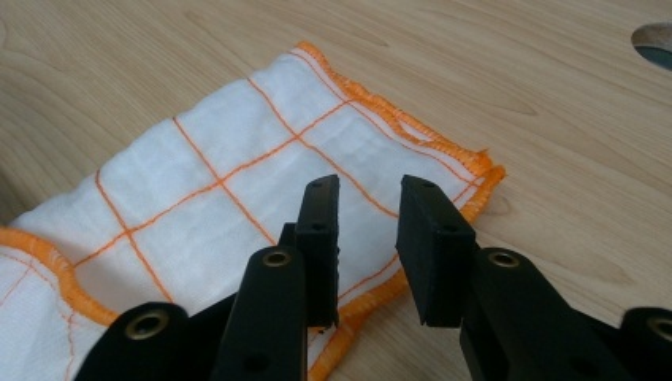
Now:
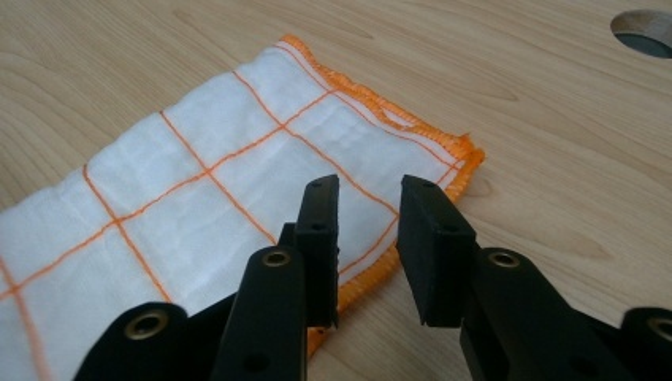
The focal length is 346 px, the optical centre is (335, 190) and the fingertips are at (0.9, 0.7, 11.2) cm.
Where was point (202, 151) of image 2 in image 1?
[214, 161]
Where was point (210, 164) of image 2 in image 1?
[222, 174]
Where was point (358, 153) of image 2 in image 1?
[375, 167]
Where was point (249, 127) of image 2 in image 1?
[263, 137]
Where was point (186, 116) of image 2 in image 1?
[199, 124]
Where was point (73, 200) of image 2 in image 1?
[85, 208]
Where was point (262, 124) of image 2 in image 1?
[276, 134]
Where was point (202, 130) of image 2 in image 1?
[215, 139]
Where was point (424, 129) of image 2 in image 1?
[442, 145]
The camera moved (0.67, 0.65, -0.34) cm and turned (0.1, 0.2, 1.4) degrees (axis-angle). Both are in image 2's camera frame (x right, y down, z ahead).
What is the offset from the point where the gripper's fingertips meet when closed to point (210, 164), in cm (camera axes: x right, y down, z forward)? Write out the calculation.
Same point in image 1: (222, 174)
Lens distortion: small
Without the rotation = (222, 174) rotated by (-0.1, -0.2, -1.4) degrees = (220, 177)
Disparity in y = 177 − 164 = 13 px
Pixels from centre = 177 − 190 = -13 px
Depth = (focal length × move down − pixels from centre × move ahead) ÷ disparity = (346 × 0.65 − (-13) × (-0.34)) ÷ 13 = (224.9 − 4.42) ÷ 13 = 220.48 ÷ 13 = 17.0 cm
Right of the camera = (x − centre x) × depth ÷ focal length = (210 − 335) × 17.0 ÷ 346 = -6.1 cm
Down from the camera = (y − centre y) × depth ÷ focal length = (164 − 190) × 17.0 ÷ 346 = -1.3 cm
Offset = (right, down, depth) − fingertips = (-6.1, -1.3, 17.0) − (0.9, 0.7, 11.2) = (-7.0, -2.0, 5.8) cm
Would the fingertips close on that exact spot? no
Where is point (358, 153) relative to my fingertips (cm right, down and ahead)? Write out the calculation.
Same point in image 1: (375, 167)
Lens distortion: small
Without the rotation = (375, 167) rotated by (-0.1, -0.2, -1.4) degrees = (373, 167)
Disparity in x = 373 − 358 = 15 px
Pixels from centre = 373 − 335 = 38 px
Depth = (focal length × move right − pixels from centre × move ahead) ÷ disparity = (346 × 0.67 − 38 × (-0.34)) ÷ 15 = (231.82 − (-12.92)) ÷ 15 = 244.74 ÷ 15 = 16.3 cm
Right of the camera = (x − centre x) × depth ÷ focal length = (358 − 335) × 16.3 ÷ 346 = 1.1 cm
Down from the camera = (y − centre y) × depth ÷ focal length = (153 − 190) × 16.3 ÷ 346 = -1.7 cm
Offset = (right, down, depth) − fingertips = (1.1, -1.7, 16.3) − (0.9, 0.7, 11.2) = (0.2, -2.4, 5.1) cm
Would the fingertips close on that exact spot? no
